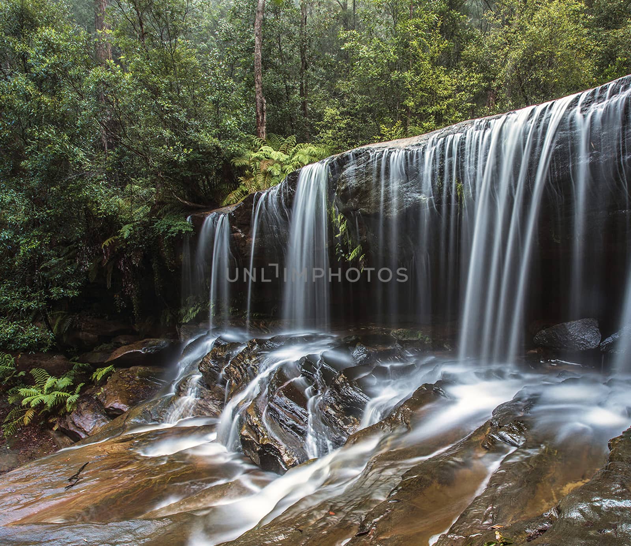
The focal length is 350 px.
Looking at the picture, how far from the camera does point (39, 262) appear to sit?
35.1 feet

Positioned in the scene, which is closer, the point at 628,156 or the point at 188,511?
the point at 188,511

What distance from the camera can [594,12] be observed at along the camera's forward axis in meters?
12.9

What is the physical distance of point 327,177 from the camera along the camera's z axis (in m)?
7.97

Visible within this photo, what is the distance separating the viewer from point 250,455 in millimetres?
4785

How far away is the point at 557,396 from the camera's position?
4582mm

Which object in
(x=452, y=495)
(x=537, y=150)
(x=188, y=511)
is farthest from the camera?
(x=537, y=150)

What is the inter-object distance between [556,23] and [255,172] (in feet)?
33.8

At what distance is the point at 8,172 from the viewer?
9984 mm

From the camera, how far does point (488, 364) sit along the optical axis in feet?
20.6

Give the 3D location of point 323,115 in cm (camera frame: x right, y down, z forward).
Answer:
(36, -707, 1581)

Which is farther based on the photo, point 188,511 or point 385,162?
point 385,162

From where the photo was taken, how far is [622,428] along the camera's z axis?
3.58m

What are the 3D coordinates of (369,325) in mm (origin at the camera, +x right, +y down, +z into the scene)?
(1351, 1317, 8836)

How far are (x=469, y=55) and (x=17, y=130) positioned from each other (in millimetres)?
15506

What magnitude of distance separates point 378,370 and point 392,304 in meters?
3.13

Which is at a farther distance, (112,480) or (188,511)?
(112,480)

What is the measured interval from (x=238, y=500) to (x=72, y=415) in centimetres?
623

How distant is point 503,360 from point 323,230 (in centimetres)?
464

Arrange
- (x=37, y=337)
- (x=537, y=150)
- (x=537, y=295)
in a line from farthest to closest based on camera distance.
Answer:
1. (x=37, y=337)
2. (x=537, y=295)
3. (x=537, y=150)

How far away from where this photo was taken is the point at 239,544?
2.67 metres

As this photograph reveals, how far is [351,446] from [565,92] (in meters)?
13.2

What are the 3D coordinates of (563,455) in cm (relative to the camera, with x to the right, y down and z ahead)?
(212, 156, 301)
